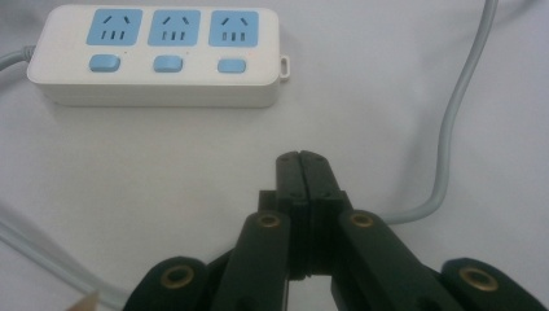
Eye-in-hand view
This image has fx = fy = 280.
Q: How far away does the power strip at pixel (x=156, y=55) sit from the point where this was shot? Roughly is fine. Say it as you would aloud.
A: Nineteen centimetres.
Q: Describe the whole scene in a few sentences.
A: A white power strip with three light blue sockets and three matching blue switches lies on a plain white surface in the upper left. A grey cable curves down the right side, and more grey cable shows at the left edge. The black jaws of a gripper reach in from the bottom with their tips together.
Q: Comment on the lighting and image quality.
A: The lighting is soft and a bit dim, and the image is slightly blurry and low in resolution.
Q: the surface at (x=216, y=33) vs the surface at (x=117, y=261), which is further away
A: The surface at (x=216, y=33).
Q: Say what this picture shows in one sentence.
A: A black gripper is held over a white surface with a white and blue power strip and grey cable on it.
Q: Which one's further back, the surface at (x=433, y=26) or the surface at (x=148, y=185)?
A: The surface at (x=433, y=26).
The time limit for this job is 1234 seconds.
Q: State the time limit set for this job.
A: 1234 seconds
